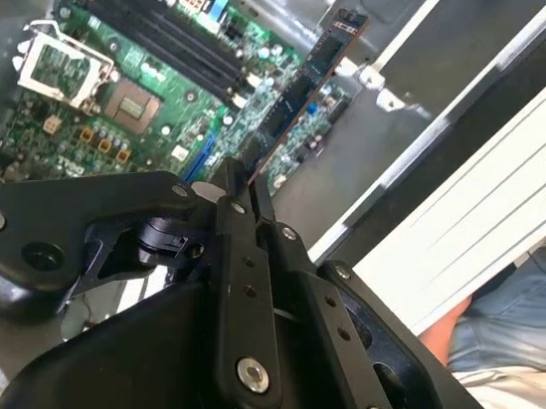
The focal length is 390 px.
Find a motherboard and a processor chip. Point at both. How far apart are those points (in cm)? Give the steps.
Motherboard: at (144, 79), depth ~ 33.9 cm
Processor chip: at (133, 106), depth ~ 35.0 cm
Offset across the image ~ 2.5 cm
Depth offset = 35.0 - 33.9 = 1.1 cm
Straight-line distance = sqrt(offset across the image**2 + depth offset**2) = sqrt(2.5**2 + 1.1**2) = 2.7 cm
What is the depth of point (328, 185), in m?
0.31
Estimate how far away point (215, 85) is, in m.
0.34
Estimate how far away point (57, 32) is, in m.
0.30
